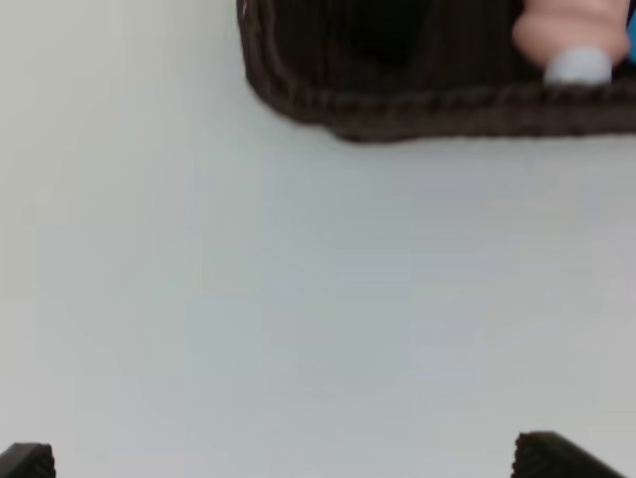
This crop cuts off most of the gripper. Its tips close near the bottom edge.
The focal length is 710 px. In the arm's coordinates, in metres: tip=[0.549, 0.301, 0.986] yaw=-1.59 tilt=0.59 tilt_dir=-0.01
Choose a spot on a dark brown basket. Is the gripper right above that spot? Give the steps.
Dark brown basket: at (401, 113)
Spot straight below the gripper: (277, 433)
Offset right in the image ≈ 0.051 m
Offset up in the image ≈ 0.126 m
Image right, in the arm's axes = (cos(yaw), sin(yaw)) = (cos(-1.59), sin(-1.59)) = (-0.019, -1.000)
Image up, in the arm's axes = (-sin(yaw), cos(yaw)) = (1.000, -0.019)
Move = offset right × image right + offset up × image up = 0.051 × (-0.019, -1.000) + 0.126 × (1.000, -0.019) = (0.125, -0.053) m
New position = tip + move = (0.549, 0.301) + (0.125, -0.053) = (0.674, 0.248) m
Length of the move = √(0.125² + (-0.053)²) = 0.136 m
Lined up (within 0.02 m)? 0.136 ≥ 0.02, so no
